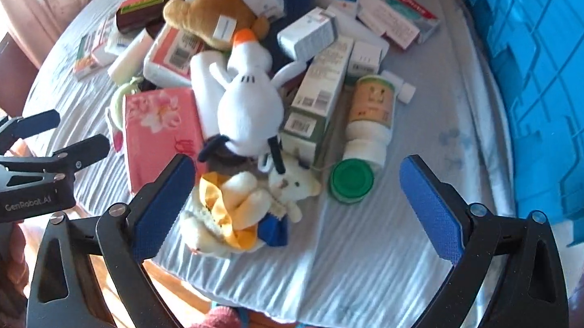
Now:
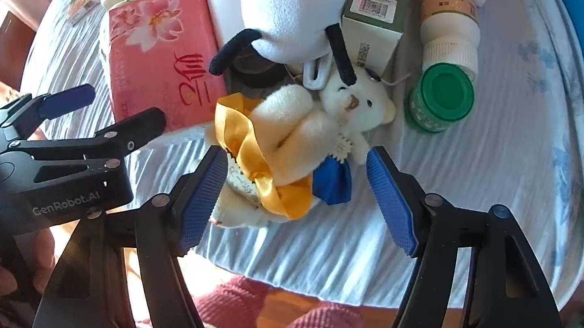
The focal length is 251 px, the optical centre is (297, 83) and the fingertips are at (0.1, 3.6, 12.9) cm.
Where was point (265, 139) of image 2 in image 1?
[228, 202]
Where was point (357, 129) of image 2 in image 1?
[290, 199]
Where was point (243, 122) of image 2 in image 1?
[216, 191]
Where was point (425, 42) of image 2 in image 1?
[347, 140]
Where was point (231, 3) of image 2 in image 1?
[211, 109]
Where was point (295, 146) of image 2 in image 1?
[245, 208]
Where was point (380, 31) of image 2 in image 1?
[302, 141]
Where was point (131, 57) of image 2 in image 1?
[143, 135]
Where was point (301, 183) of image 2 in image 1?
[250, 229]
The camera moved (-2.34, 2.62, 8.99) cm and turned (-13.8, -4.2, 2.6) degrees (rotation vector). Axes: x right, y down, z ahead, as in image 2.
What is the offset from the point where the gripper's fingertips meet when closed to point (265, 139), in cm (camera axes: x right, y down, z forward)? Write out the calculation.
Same point in image 1: (228, 202)
Lens distortion: too large to triangulate
Estimated depth ≈ 11.8 cm
Right of the camera = (x − centre x) × depth ÷ focal length = (265 − 297) × 11.8 ÷ 251 = -1.5 cm
Down from the camera = (y − centre y) × depth ÷ focal length = (139 − 83) × 11.8 ÷ 251 = 2.6 cm
From the fingertips = (right, down, depth) − fingertips = (-1.5, 2.6, 11.8) − (0.1, 3.6, 12.9) = (-1.6, -1.0, -1.1) cm
Between the fingers? maybe
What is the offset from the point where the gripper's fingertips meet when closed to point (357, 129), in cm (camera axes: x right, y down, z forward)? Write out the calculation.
Same point in image 1: (290, 199)
Lens distortion: small
Without the rotation = (290, 199) rotated by (13.8, 4.2, -2.6) degrees = (312, 132)
Parallax in x = 312 − 357 = -45 px
Pixels from centre = 312 − 297 = 15 px
Depth = (focal length × move right − pixels from centre × move ahead) ÷ parallax = (251 × (-2.34) − 15 × 8.99) ÷ (-45) = (-587.34 − 134.85) ÷ (-45) = -722.19 ÷ (-45) = 16.0 cm
Right of the camera = (x − centre x) × depth ÷ focal length = (357 − 297) × 16.0 ÷ 251 = 3.8 cm
Down from the camera = (y − centre y) × depth ÷ focal length = (129 − 83) × 16.0 ÷ 251 = 2.9 cm
From the fingertips = (right, down, depth) − fingertips = (3.8, 2.9, 16.0) − (0.1, 3.6, 12.9) = (3.7, -0.7, 3.1) cm
Between the fingers? no
